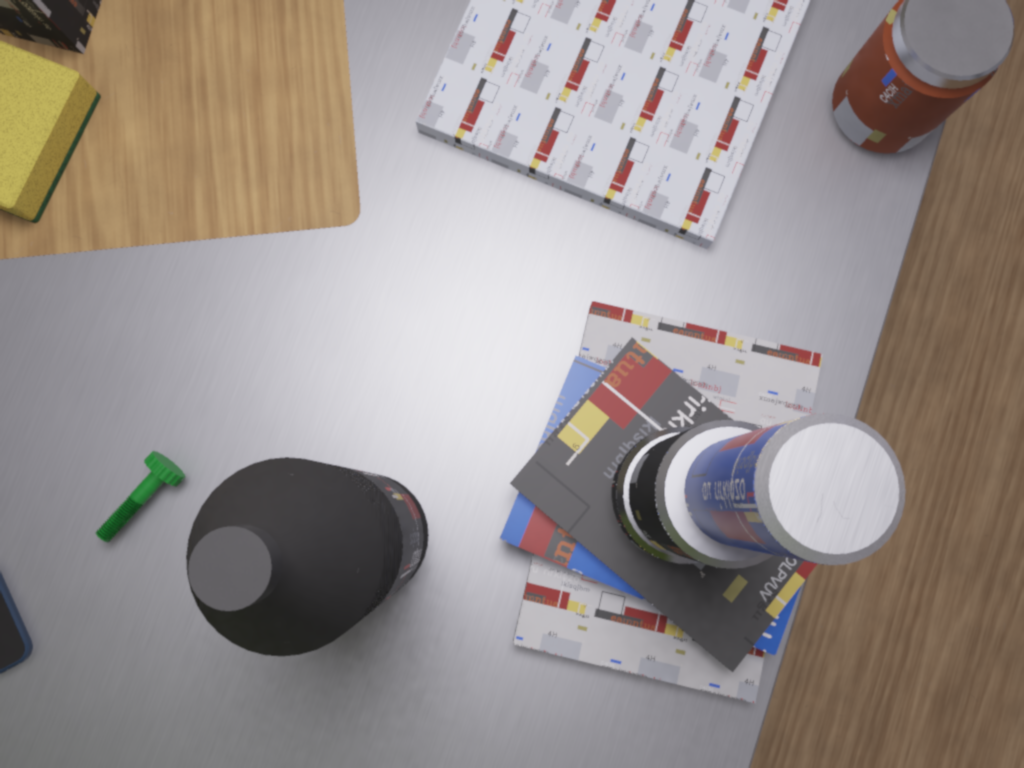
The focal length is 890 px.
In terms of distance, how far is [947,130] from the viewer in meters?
1.33

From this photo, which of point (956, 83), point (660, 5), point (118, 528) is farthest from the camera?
point (660, 5)

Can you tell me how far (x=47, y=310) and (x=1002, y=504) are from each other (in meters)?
1.22

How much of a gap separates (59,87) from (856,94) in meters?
0.56

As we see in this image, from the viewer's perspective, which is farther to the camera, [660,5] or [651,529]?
[660,5]

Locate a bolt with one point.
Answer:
(142, 493)

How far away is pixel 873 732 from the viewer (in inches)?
47.92

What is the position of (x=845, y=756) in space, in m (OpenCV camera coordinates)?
(0.456, 0.509, 1.213)

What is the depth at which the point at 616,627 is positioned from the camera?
0.60 meters

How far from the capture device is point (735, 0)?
2.164 ft

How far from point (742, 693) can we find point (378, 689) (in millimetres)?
248

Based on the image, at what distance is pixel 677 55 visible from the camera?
654 mm

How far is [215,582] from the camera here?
1.048ft

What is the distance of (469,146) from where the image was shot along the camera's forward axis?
0.65 metres

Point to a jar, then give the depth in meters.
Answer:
(920, 69), 0.557 meters

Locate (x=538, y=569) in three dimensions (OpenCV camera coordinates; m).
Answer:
(0.018, 0.127, 0.607)

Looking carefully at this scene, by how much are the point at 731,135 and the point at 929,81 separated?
0.13m

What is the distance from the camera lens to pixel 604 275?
65.4cm
